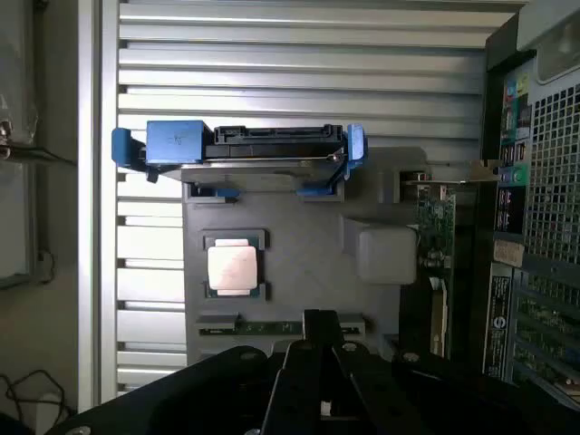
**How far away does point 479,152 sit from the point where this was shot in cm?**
30.2

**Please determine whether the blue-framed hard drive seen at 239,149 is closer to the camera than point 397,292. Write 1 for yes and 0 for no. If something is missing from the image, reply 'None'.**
1

